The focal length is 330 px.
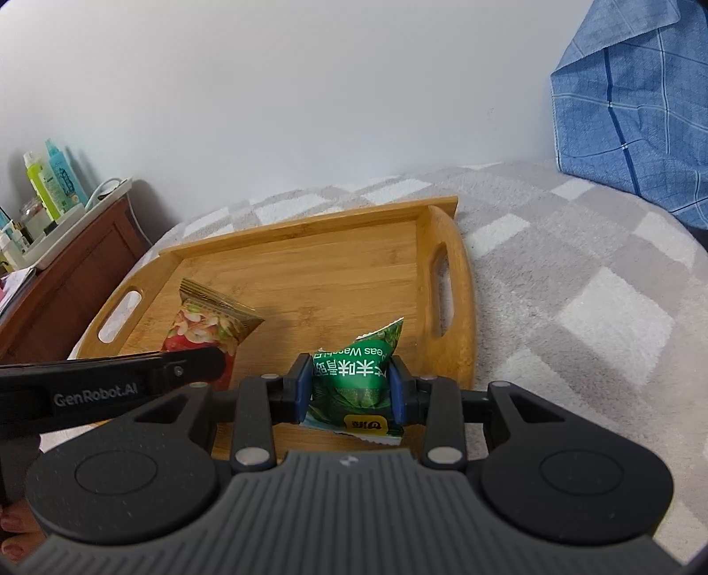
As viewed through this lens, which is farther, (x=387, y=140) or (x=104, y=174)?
(x=104, y=174)

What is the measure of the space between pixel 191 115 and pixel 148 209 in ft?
0.89

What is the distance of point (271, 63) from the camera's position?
426 millimetres

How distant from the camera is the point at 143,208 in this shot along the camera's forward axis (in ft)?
2.12

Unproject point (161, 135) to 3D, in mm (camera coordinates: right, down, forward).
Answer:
(-366, -284, 523)

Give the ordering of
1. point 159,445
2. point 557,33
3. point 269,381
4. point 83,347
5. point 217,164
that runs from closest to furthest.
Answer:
point 159,445 → point 269,381 → point 83,347 → point 557,33 → point 217,164

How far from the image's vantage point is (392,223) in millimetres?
319

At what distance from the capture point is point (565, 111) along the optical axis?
359mm

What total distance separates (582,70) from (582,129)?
4.03 inches

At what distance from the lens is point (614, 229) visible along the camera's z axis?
25.0 cm

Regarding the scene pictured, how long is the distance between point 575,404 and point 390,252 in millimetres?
191

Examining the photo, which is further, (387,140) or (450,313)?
(387,140)

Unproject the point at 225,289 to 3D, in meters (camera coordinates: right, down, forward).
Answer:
(-0.123, 0.008, 0.312)

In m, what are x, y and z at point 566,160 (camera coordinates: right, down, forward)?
(0.297, -0.166, 0.361)

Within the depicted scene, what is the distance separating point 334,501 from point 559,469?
42mm

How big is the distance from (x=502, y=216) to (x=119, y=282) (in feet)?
2.10

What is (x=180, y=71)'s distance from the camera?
1.432ft

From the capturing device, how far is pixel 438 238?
24.5 centimetres

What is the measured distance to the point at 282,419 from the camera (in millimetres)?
95

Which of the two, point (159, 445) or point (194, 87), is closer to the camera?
point (159, 445)

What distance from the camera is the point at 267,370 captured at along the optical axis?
0.22m

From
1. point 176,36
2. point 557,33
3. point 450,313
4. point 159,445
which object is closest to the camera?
point 159,445

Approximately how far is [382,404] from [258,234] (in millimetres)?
275
